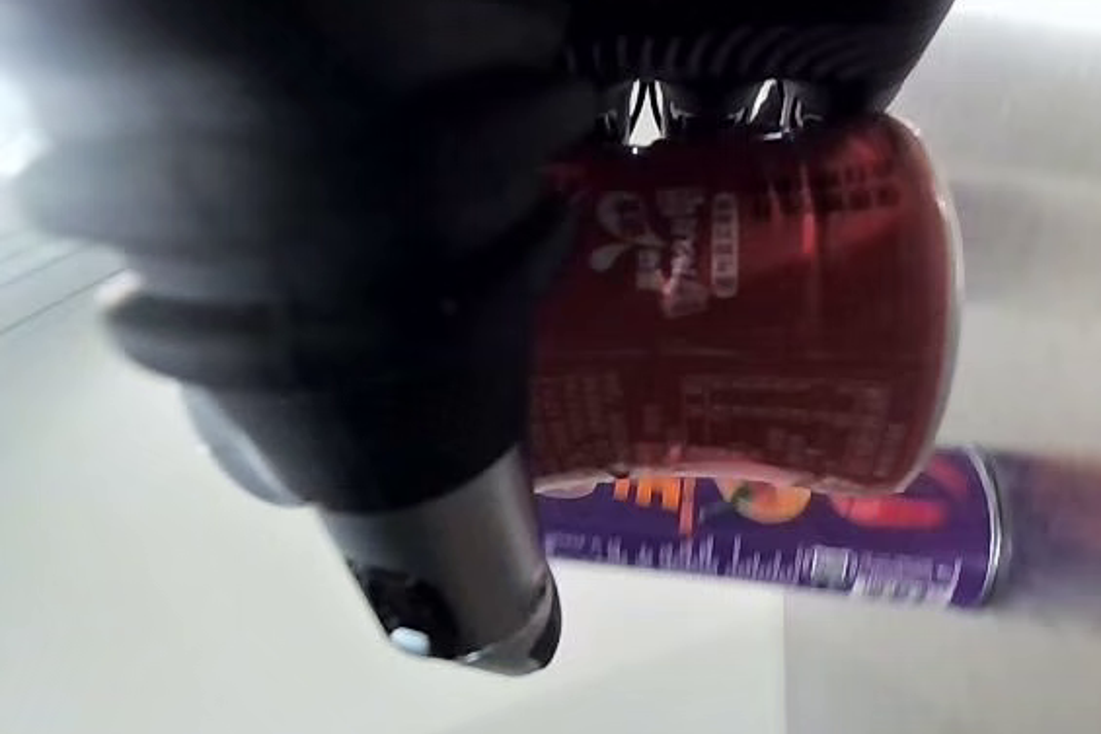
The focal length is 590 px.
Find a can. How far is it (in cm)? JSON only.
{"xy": [747, 322], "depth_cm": 8.3}
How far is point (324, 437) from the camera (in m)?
0.060
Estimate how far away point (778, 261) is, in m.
0.082
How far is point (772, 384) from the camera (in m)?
0.086
